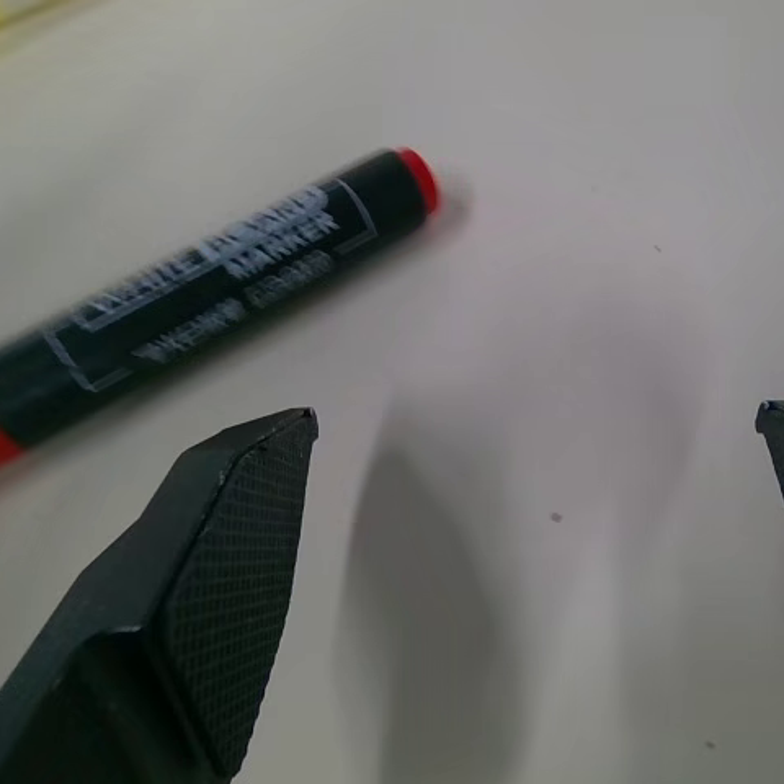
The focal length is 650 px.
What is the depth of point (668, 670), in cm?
10.2
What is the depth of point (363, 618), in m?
0.103
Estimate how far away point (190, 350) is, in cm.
12.0
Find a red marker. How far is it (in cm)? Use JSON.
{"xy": [195, 294], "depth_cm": 11.7}
